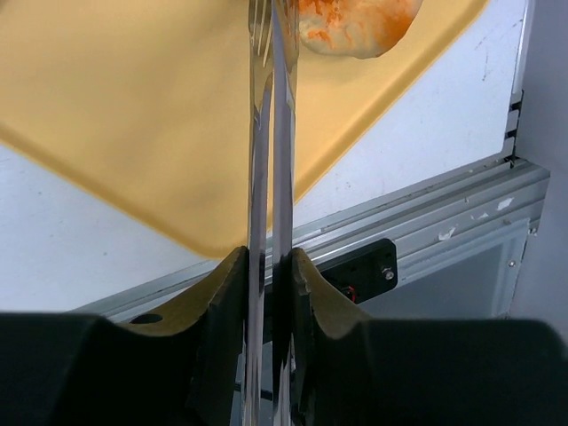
**Tell me the distance from the viewpoint to the tray at [123, 106].
[A] 22.0 cm
[B] 40.4 cm**
[A] 22.0 cm

**Looking at this photo, is the point at [395, 309] or the point at [35, 115] farther from where the picture was taken?
[A] the point at [395, 309]
[B] the point at [35, 115]**
[A] the point at [395, 309]

**Does the point at [231, 186] fall at a range of less than 20 cm from the camera?
[A] Yes
[B] No**
[B] No

**For my depth test, please say which of the point at [461, 39] and the point at [397, 352] is the farther object.
[A] the point at [397, 352]
[B] the point at [461, 39]**
[B] the point at [461, 39]

**Would the point at [549, 89] be farther from the viewpoint than the point at [124, 121]?
[A] No
[B] Yes**
[B] Yes

